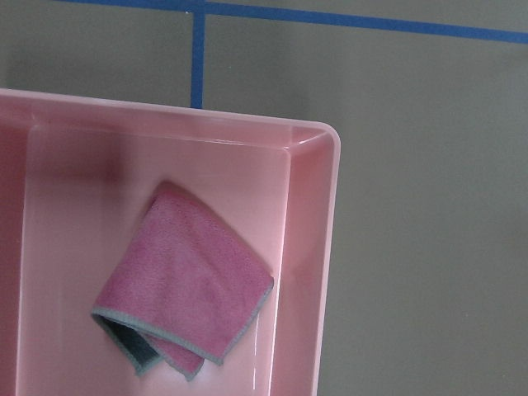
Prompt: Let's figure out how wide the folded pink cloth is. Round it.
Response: 12 cm.

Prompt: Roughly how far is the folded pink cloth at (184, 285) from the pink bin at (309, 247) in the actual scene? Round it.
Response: 11 cm.

